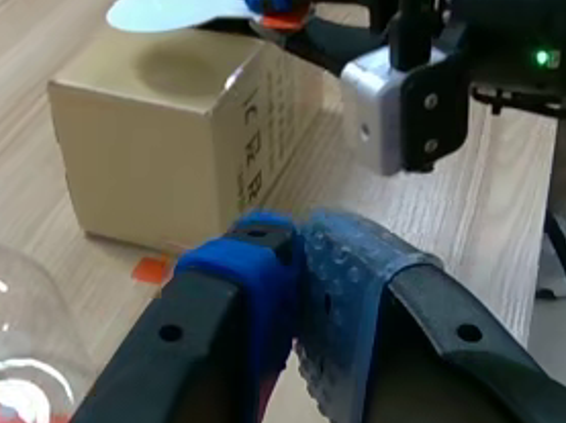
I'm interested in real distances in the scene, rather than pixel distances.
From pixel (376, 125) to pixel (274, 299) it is 20.3 centimetres.
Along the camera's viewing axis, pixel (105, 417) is 7.7 centimetres out.
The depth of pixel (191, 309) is 9.8 centimetres.
